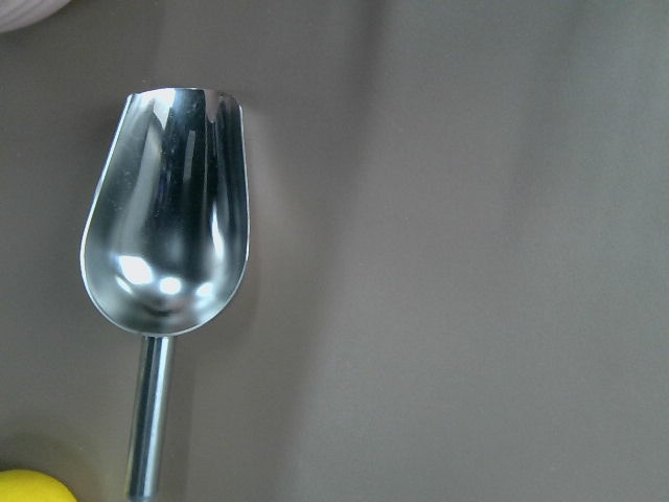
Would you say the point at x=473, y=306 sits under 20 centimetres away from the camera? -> No.
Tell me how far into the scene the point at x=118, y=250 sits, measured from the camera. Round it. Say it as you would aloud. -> Twenty-eight centimetres.
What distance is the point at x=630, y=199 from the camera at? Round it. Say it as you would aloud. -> Twenty-seven centimetres.
